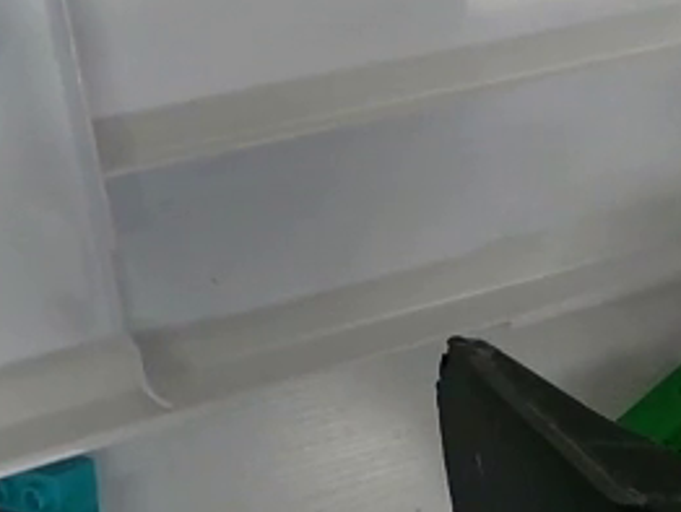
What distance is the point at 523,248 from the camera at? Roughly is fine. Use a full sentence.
The z-distance from the camera to the point at 523,248 is 412 mm.

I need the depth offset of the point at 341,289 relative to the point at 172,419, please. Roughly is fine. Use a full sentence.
The depth of the point at 341,289 minus the depth of the point at 172,419 comes out to 58 mm.

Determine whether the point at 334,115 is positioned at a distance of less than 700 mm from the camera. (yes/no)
Yes.

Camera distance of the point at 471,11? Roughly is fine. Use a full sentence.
The distance from the camera to the point at 471,11 is 389 mm.

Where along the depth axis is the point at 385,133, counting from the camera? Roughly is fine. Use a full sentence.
The point at 385,133 sits 383 mm from the camera.

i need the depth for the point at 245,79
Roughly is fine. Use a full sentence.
The z-distance from the camera to the point at 245,79 is 359 mm.

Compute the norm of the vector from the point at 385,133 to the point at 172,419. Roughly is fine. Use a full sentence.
The straight-line distance between the point at 385,133 and the point at 172,419 is 133 mm.

